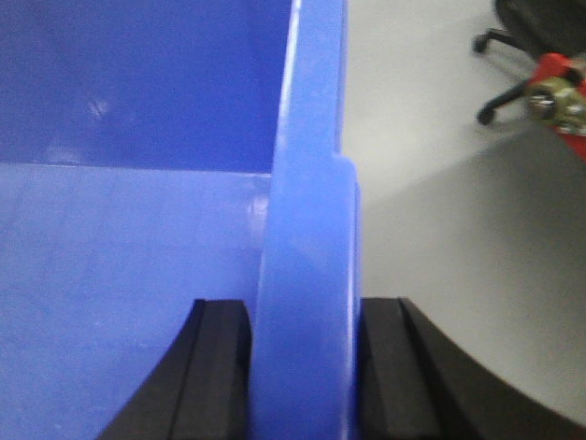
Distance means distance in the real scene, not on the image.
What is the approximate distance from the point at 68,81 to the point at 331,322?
23.1cm

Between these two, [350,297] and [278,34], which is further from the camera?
[278,34]

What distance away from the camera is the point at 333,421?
9.4cm

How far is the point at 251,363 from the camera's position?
0.099 m

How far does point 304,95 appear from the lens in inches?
5.36

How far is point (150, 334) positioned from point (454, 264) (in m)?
0.904

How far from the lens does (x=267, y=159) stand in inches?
11.98

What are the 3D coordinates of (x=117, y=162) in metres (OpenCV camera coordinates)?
(-0.122, -0.040, 0.318)

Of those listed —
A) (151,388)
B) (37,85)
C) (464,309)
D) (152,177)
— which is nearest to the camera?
(151,388)

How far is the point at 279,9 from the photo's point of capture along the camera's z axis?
0.205 meters

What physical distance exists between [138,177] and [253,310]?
127mm

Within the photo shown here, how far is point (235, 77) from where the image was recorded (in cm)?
24.3

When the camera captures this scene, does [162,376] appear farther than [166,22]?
No

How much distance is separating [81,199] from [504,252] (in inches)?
38.44

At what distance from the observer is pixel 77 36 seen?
22.9cm

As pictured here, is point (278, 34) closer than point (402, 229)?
Yes

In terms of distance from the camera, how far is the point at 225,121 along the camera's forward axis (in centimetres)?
27.3

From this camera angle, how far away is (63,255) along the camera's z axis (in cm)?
29.7

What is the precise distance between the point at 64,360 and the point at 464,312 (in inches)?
36.09

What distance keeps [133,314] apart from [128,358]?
0.99 inches

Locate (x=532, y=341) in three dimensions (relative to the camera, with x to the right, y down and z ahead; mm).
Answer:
(514, 261, 1003)

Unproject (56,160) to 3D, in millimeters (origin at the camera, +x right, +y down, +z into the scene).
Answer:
(-164, -42, 319)

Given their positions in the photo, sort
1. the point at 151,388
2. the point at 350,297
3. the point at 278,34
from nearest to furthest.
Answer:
the point at 151,388
the point at 350,297
the point at 278,34
